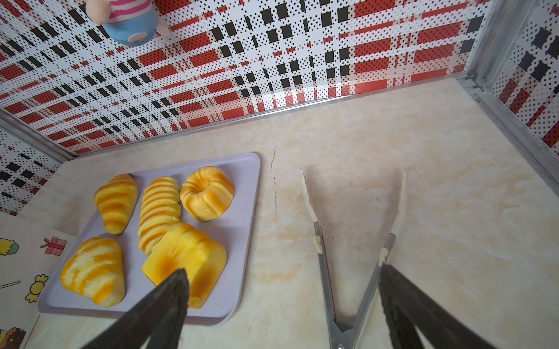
The gripper tips — how far from the long roll seen at (159, 208)?
1. 135.4 centimeters
2. 67.4 centimeters
3. 33.5 centimeters
=> 3
